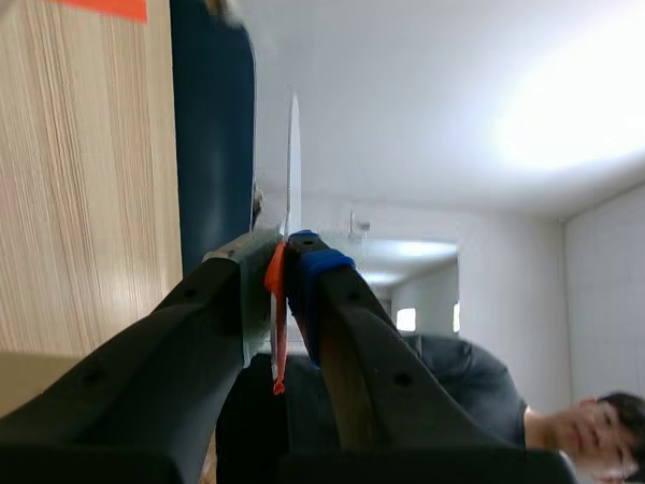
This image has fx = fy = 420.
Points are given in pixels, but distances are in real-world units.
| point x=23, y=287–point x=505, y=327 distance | 2.67 m |
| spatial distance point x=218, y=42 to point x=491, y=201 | 2.31 m |
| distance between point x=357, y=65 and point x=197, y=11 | 1.09 m |
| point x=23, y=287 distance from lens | 0.25 m |
